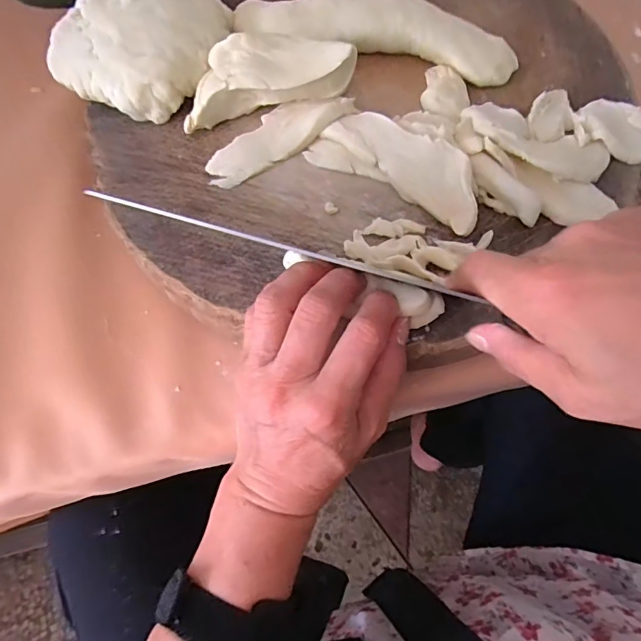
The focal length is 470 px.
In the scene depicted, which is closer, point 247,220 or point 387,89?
point 247,220

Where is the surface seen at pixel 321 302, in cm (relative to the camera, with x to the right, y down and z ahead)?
(0.0, -0.8, 21.4)

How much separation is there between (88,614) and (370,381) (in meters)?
0.293

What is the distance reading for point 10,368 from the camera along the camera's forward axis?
0.279m

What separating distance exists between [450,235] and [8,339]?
0.885 ft

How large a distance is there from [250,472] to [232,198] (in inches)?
6.15

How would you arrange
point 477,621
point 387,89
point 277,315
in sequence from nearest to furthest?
point 277,315 < point 477,621 < point 387,89

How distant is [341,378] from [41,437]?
0.590 ft

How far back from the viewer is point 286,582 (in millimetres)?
234

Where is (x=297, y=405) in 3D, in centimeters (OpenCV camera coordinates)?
(-1.0, 3.8, 21.1)

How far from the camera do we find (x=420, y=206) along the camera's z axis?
0.912ft

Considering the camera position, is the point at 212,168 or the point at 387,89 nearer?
the point at 212,168

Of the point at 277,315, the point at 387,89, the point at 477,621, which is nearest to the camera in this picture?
the point at 277,315

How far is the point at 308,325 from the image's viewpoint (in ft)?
0.700

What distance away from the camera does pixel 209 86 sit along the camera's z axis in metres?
0.285

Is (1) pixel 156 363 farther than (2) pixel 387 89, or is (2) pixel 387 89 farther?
(2) pixel 387 89

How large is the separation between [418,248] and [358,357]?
9.0 cm

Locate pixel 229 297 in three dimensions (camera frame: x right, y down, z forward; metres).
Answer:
(-0.050, -0.012, 0.259)

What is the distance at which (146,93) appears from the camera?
28.3 cm

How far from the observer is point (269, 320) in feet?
0.725

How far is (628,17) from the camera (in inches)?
15.65

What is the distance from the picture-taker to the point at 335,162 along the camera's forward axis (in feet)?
0.950

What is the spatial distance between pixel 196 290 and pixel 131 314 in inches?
2.50
